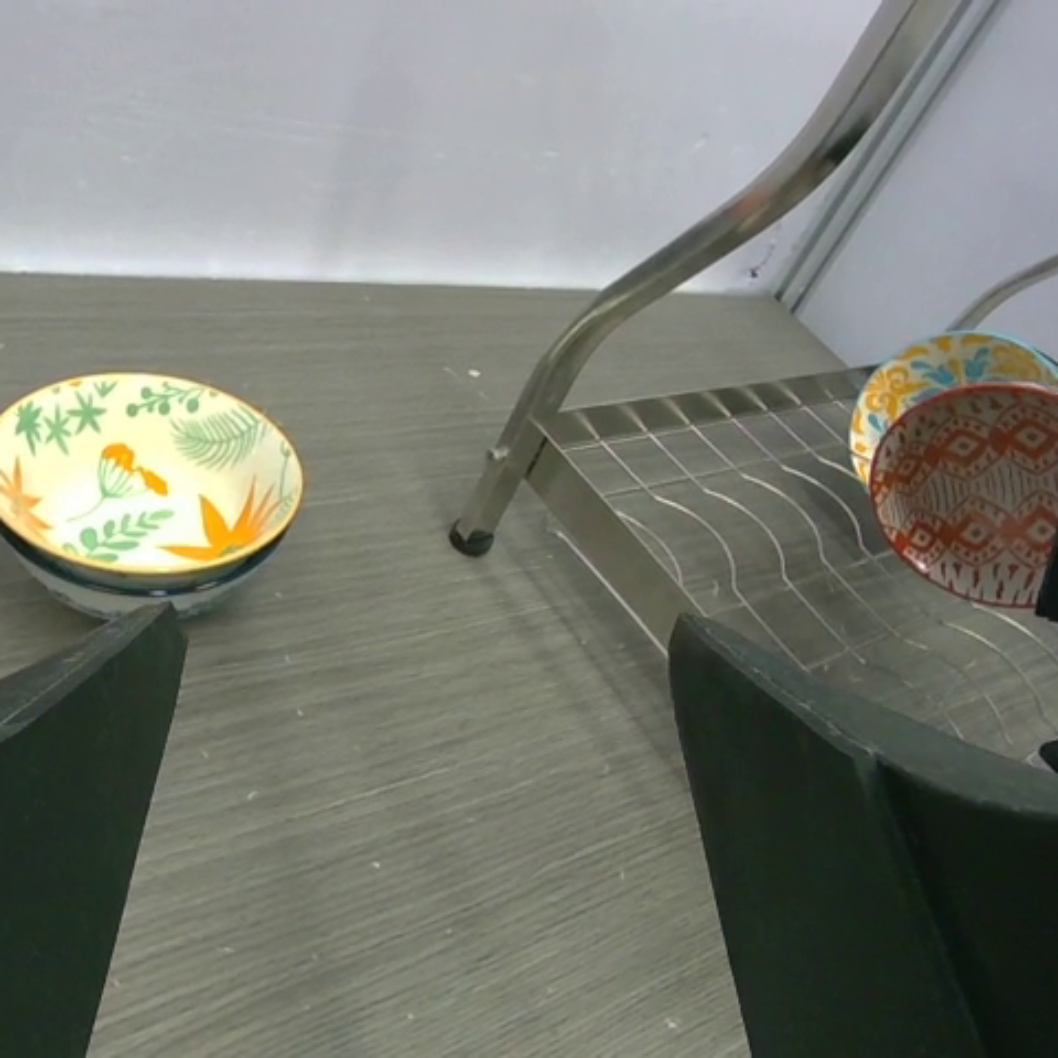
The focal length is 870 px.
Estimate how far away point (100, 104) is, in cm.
48.9
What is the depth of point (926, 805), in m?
0.074
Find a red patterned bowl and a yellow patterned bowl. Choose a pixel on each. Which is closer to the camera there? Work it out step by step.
Red patterned bowl: pixel (973, 468), depth ≈ 44.7 cm
Yellow patterned bowl: pixel (957, 358), depth ≈ 53.4 cm
Depths: 44.7 < 53.4
Answer: red patterned bowl
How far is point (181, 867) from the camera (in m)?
0.302
